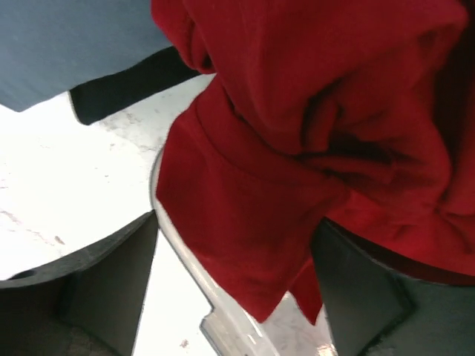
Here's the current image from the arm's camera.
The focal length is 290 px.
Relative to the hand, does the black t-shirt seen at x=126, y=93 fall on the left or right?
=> left
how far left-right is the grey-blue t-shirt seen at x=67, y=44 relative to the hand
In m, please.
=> left: 0.093 m
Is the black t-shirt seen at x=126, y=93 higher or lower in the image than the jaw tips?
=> higher
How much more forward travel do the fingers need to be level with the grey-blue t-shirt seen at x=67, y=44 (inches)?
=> 3.2 in
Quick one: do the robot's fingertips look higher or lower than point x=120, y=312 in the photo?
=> higher
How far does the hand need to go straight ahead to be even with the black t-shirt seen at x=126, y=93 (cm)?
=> 10.7 cm
